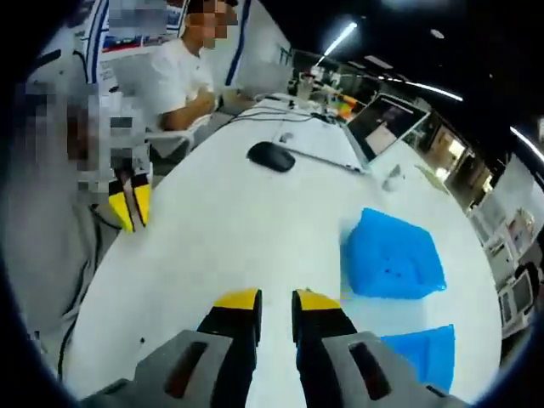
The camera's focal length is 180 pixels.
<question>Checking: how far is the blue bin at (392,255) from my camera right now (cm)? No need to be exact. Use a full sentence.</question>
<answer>The depth of the blue bin at (392,255) is 25 centimetres.</answer>
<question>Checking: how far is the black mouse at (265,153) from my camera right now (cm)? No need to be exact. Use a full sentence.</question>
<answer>The depth of the black mouse at (265,153) is 35 centimetres.</answer>
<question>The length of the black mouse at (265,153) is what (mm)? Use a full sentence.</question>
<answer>Measured along its longest side, the black mouse at (265,153) is about 93 millimetres.</answer>
